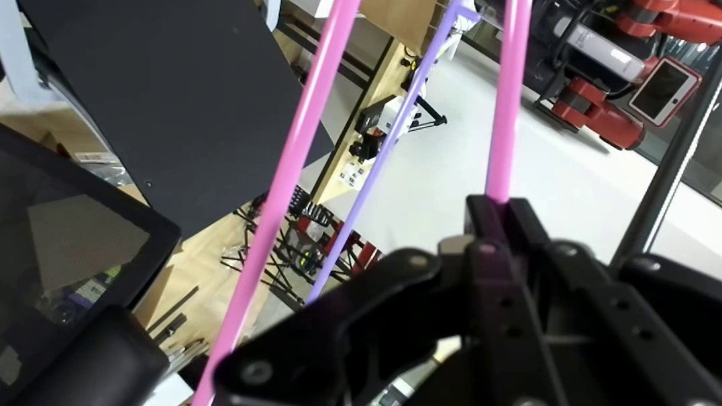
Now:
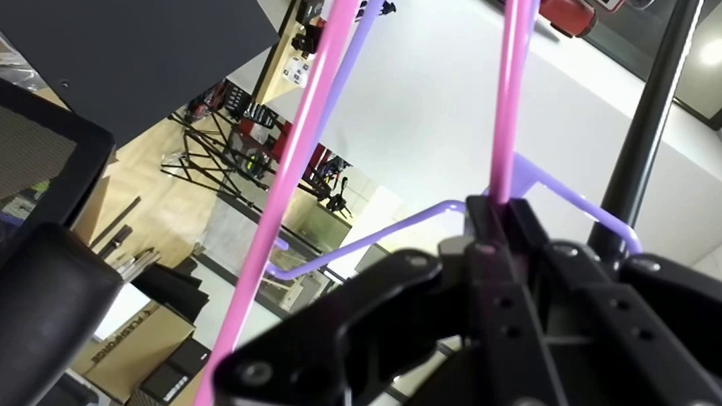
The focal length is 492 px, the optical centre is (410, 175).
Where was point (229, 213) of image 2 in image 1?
[279, 308]
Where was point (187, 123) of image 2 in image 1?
[249, 218]
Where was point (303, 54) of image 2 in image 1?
[359, 159]
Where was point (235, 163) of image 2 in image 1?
[289, 258]
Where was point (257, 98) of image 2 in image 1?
[314, 198]
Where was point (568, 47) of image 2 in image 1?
[617, 158]
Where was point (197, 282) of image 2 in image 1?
hidden
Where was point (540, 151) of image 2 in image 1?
hidden
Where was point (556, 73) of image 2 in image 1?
[605, 184]
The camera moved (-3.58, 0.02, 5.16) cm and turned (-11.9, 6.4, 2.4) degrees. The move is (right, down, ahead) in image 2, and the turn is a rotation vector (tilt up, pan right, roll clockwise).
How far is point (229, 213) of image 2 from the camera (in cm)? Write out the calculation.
In image 1: (279, 308)
Lens distortion: small
Without the rotation = (279, 308) rotated by (11.9, -6.4, -2.4) degrees = (227, 212)
Shift in x = 227 - 229 = -2 px, too small to triangulate
Depth ~ 428.8 cm
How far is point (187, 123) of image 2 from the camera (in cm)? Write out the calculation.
In image 1: (249, 218)
Lens distortion: small
Without the rotation = (249, 218) rotated by (11.9, -6.4, -2.4) degrees = (185, 123)
Shift in x = 185 - 187 = -2 px, too small to triangulate
Depth ~ 307.6 cm
